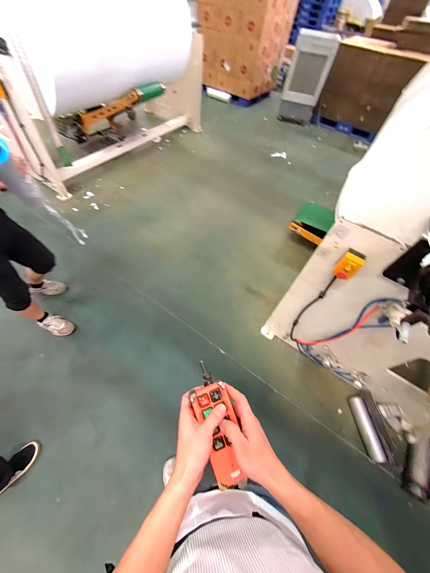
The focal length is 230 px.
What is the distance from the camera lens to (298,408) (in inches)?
58.57

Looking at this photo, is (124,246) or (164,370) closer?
(164,370)

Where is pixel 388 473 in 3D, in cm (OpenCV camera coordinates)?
(99.8, 107.7, 139.5)

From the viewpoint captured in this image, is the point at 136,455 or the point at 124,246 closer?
the point at 136,455

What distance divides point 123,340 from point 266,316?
111.1 centimetres

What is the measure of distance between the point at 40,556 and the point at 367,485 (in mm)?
1677

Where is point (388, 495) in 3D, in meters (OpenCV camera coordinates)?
(0.963, 1.163, 1.358)

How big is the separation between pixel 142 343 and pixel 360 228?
4.505ft

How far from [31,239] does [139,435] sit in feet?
4.248

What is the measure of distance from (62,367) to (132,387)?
487mm

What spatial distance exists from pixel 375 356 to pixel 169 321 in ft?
4.239

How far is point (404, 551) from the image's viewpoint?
1.251 meters

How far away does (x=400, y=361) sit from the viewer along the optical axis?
4.125 feet

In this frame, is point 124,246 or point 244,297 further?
point 124,246

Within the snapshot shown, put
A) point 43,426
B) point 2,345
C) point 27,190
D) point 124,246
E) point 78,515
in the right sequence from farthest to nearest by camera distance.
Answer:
point 124,246
point 2,345
point 43,426
point 78,515
point 27,190

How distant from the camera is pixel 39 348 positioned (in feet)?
5.016

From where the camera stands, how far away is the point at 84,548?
3.478ft

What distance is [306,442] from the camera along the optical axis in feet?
4.659

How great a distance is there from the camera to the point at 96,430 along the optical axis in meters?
1.288

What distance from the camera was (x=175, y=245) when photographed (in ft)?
6.999

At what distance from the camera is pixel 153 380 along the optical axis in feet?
4.745

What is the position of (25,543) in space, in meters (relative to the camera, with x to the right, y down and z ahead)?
(-0.853, 1.151, 1.042)

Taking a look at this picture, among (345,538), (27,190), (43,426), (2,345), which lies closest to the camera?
(345,538)
